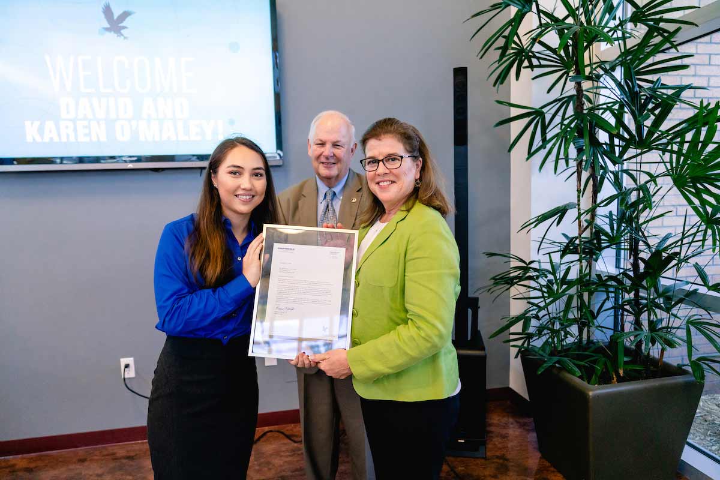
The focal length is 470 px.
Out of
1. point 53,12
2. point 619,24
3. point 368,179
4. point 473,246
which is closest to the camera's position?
point 368,179

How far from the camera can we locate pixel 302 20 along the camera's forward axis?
2658mm

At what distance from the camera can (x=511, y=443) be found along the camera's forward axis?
2562mm

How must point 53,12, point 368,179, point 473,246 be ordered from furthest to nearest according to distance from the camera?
point 473,246 → point 53,12 → point 368,179

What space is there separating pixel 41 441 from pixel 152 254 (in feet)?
3.93

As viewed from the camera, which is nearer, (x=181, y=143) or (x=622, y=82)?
(x=622, y=82)

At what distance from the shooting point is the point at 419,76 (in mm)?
2811

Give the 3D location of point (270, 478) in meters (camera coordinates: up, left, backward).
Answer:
(-1.18, 0.45, -2.32)

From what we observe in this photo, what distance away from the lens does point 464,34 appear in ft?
9.30

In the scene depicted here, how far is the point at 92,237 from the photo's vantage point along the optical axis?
259 centimetres

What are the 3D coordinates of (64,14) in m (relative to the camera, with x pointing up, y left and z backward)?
(1.14, 1.49, -2.36)

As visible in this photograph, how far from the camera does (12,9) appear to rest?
231 cm

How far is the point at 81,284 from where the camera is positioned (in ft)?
8.54

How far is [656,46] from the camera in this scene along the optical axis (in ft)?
5.80

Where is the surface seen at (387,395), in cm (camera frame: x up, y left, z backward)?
(-44, -8, -131)

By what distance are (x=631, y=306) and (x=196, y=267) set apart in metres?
1.80

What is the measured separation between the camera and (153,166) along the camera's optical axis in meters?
2.54

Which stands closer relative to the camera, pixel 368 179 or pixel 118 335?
pixel 368 179

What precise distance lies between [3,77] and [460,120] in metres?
2.31

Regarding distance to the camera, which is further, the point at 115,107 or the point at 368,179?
the point at 115,107

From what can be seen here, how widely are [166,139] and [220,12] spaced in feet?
2.43

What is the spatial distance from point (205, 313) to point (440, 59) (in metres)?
2.18

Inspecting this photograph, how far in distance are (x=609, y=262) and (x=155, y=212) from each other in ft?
8.57
